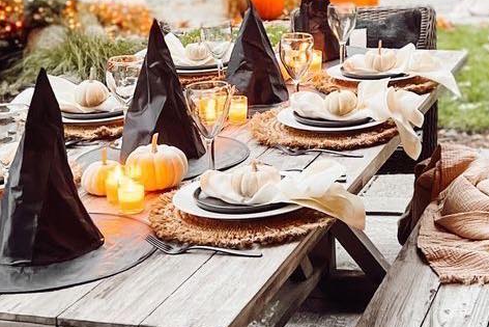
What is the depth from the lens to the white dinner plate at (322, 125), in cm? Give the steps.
Opposite edges: (277, 114), (380, 126)
Real size across the view ~ 26.8 cm
Size in pixels = sqrt((380 - 277)**2 + (126 - 114)**2) = 104 px
Focal length ~ 1110 px
Depth = focal length * real size / size in pixels = 1110 * 26.8 / 104 = 286.0 cm
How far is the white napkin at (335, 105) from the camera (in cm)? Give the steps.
Opposite edges: (292, 110), (369, 110)
Real size across the view ~ 20.4 cm
Size in pixels = 369 - 292 = 77 px
Depth = focal length * real size / size in pixels = 1110 * 20.4 / 77 = 294.1 cm
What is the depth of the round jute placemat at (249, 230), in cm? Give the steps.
Opposite edges: (152, 205), (325, 226)
Real size across the view ~ 34.3 cm
Size in pixels = sqrt((325 - 152)**2 + (226 - 205)**2) = 174 px
Depth = focal length * real size / size in pixels = 1110 * 34.3 / 174 = 218.8 cm
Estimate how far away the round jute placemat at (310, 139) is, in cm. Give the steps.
Opposite edges: (249, 123), (396, 136)
Real size across the view ~ 37.7 cm
Size in pixels = sqrt((396 - 249)**2 + (136 - 123)**2) = 148 px
Depth = focal length * real size / size in pixels = 1110 * 37.7 / 148 = 282.8 cm
